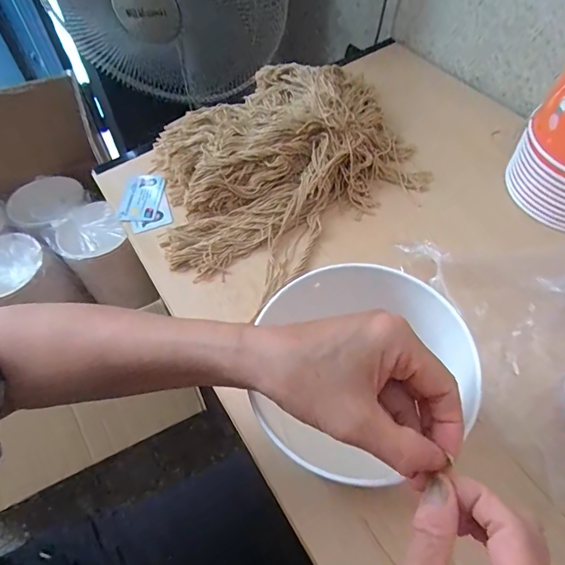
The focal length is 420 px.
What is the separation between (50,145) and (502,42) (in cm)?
94.2

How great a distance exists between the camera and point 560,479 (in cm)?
35.3

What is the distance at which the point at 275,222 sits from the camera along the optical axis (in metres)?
0.533

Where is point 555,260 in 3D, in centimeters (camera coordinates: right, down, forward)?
(30.5, -2.4, 46.8)

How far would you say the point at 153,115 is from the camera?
0.986 meters

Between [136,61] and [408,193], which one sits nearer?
[408,193]

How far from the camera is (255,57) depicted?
2.786 ft

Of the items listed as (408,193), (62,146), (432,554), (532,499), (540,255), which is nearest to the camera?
(432,554)

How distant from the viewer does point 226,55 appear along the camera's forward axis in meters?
0.853

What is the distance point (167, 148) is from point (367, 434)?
1.773ft

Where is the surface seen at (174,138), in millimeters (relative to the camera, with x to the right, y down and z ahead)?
(-159, -212, 617)

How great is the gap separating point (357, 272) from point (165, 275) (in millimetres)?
277

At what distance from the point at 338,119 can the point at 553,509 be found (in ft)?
1.578

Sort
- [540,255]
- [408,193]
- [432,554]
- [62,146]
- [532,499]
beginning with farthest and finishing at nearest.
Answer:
[62,146] → [408,193] → [540,255] → [532,499] → [432,554]

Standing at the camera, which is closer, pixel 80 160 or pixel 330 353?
pixel 330 353

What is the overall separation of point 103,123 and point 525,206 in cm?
97.0

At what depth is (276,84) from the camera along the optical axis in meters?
0.656

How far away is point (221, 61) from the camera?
867 millimetres

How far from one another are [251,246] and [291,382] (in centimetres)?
32.0

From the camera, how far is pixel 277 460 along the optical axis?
1.337 feet

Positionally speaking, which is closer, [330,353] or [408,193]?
[330,353]

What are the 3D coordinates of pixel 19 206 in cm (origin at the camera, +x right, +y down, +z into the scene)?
(-63.8, -18.6, 102.0)

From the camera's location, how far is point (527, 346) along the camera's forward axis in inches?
16.64
